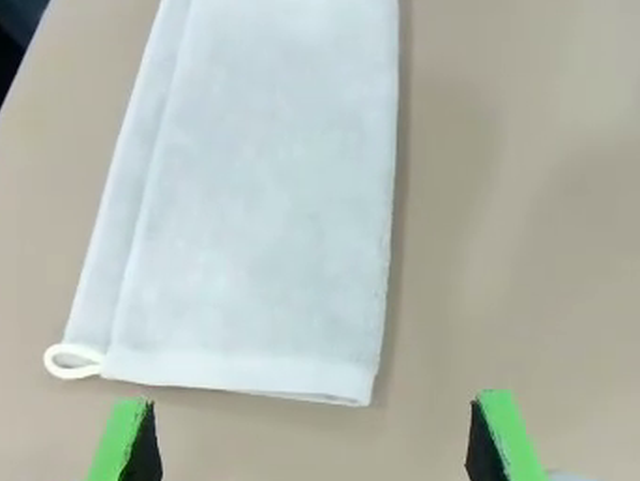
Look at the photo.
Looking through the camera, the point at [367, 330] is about 0.383 m away.
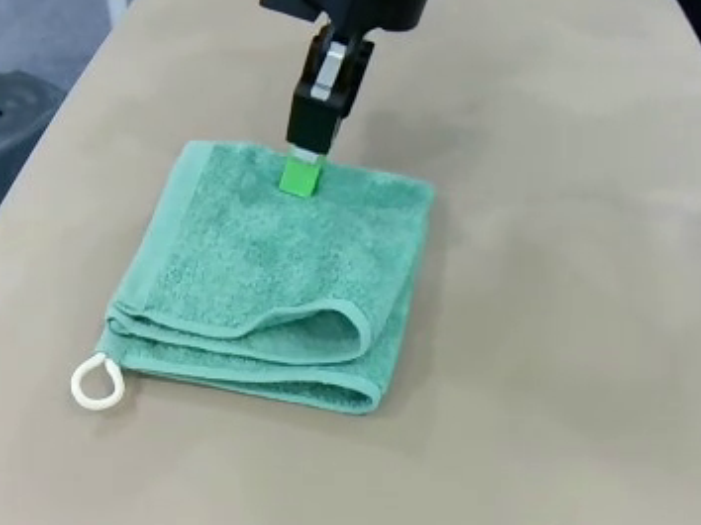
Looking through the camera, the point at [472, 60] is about 0.622 m away.
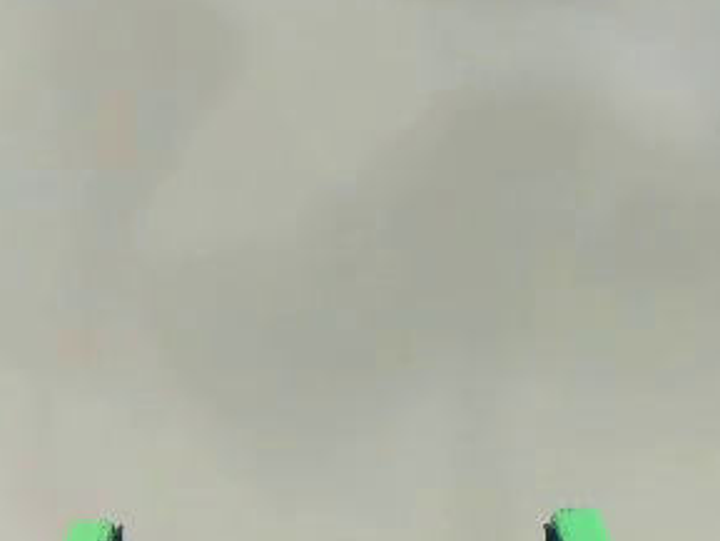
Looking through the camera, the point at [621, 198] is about 0.451 m away.
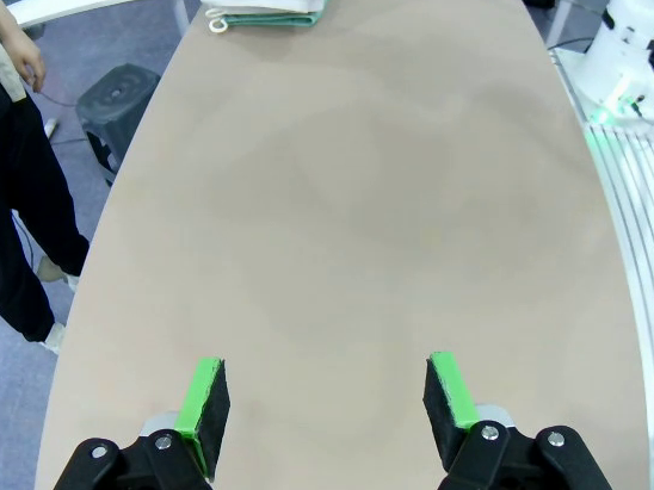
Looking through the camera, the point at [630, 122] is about 0.687 m away.
